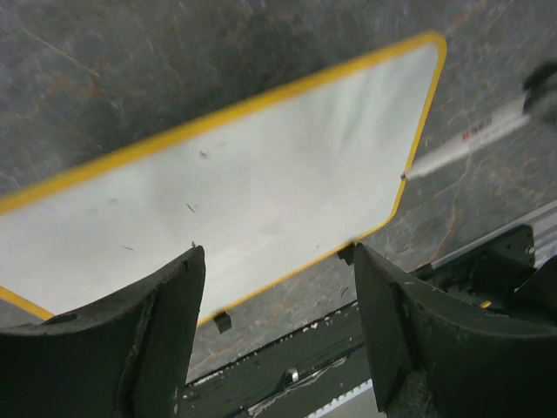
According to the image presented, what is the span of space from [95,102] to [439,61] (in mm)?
265

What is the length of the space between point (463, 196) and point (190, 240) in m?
0.363

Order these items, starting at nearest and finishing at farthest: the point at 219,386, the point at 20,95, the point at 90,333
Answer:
the point at 90,333
the point at 20,95
the point at 219,386

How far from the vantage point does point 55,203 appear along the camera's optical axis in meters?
0.161

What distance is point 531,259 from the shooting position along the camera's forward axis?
1.623 ft

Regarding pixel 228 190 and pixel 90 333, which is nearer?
pixel 90 333

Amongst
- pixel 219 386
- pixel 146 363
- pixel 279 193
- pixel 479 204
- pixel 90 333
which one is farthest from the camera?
pixel 479 204

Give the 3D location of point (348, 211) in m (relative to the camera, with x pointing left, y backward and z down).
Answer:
(-0.059, -0.310, 0.001)

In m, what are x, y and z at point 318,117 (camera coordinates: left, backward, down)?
(-0.021, -0.206, -0.055)

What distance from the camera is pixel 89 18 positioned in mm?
268

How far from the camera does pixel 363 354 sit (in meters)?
0.428

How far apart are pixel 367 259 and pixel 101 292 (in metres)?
0.184

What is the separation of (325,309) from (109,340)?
0.345 meters

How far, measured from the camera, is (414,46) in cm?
20.2

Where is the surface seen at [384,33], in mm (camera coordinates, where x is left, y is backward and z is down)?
(-105, -356, -185)

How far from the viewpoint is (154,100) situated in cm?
29.5

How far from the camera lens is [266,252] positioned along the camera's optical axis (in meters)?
0.292

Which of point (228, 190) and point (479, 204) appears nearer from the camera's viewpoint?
point (228, 190)

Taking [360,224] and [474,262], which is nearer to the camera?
[360,224]

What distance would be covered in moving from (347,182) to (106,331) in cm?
22.4

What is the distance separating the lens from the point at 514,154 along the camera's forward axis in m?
0.454

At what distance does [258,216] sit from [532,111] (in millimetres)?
169

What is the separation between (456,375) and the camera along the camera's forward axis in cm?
6.5
